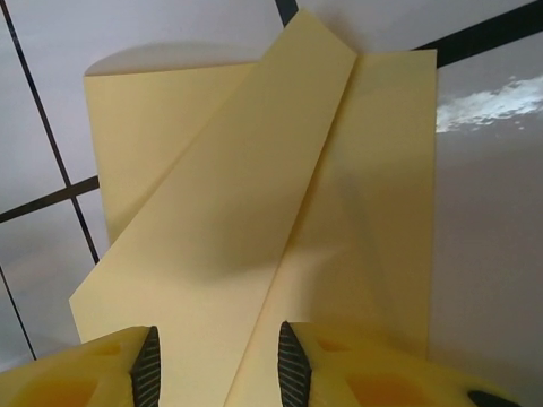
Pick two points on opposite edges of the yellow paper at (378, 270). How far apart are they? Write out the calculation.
Physical size ≈ 2.7 cm
Edge pixels: (291, 237), (429, 290)
Size in pixels = √((429 − 291)² + (290 − 237)²) = 148 px
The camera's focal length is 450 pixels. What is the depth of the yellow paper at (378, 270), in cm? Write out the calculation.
Distance from the camera = focal length × physical size / size in pixels = 450 × 2.7 / 148 = 8.2 cm
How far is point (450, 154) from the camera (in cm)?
6.9
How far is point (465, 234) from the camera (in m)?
0.071
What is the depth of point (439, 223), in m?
0.073
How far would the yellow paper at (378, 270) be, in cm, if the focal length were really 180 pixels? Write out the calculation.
Distance from the camera = focal length × physical size / size in pixels = 180 × 2.7 / 148 = 3.3 cm
